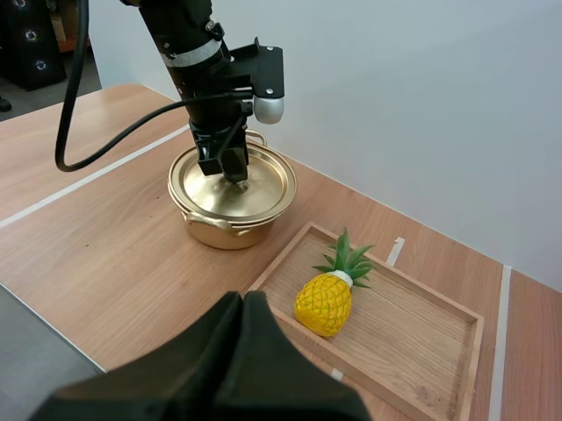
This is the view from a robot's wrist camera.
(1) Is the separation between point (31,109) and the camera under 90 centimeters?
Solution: no
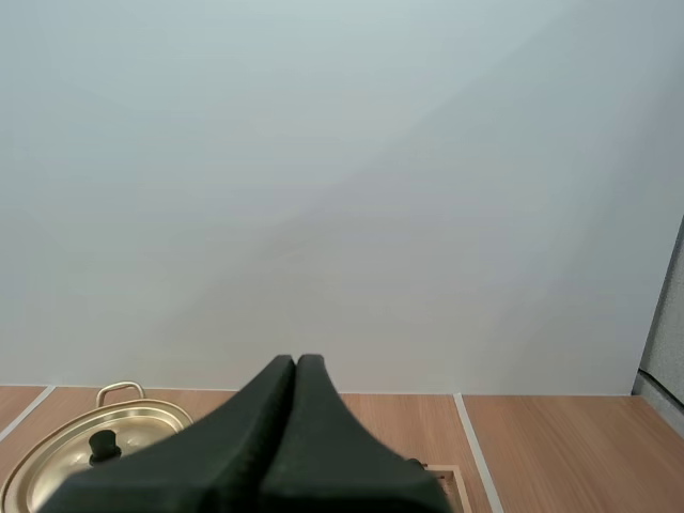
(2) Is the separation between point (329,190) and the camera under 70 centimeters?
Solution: yes
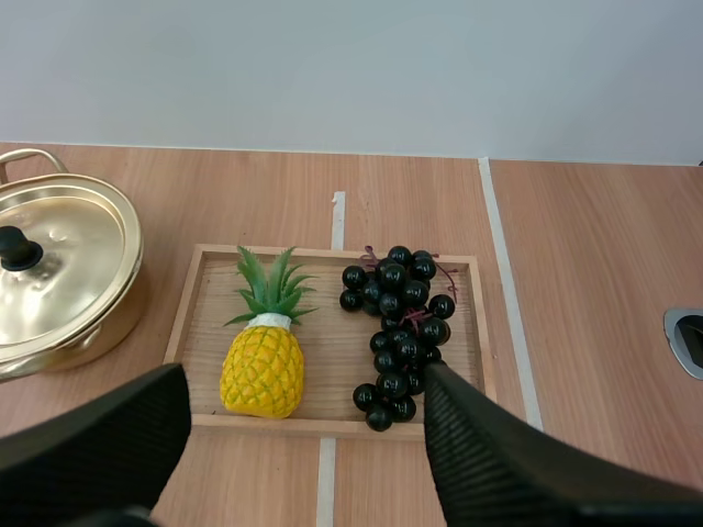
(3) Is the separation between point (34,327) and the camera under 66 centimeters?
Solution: yes
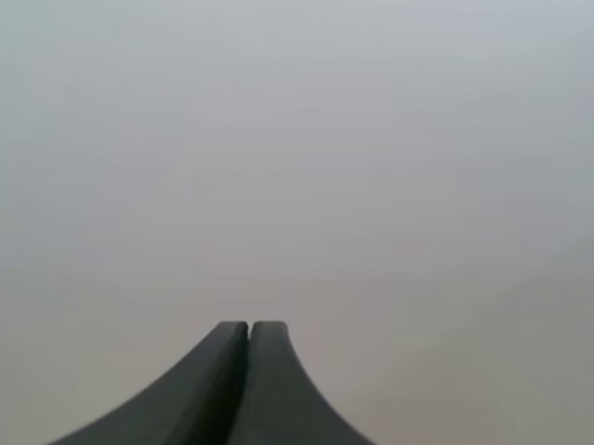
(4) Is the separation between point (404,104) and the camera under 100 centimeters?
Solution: yes
